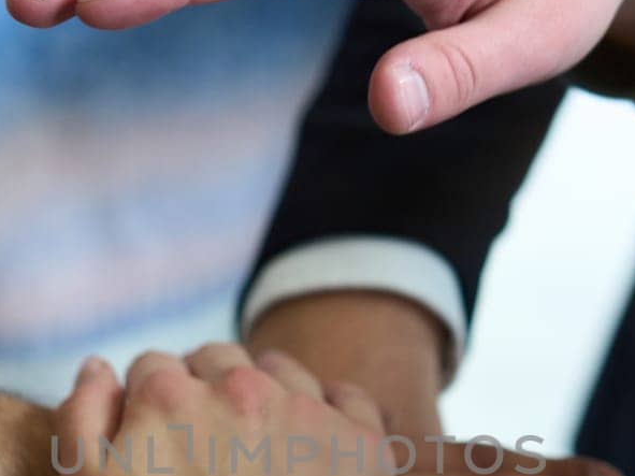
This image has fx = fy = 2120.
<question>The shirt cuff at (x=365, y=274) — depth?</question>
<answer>788 mm</answer>
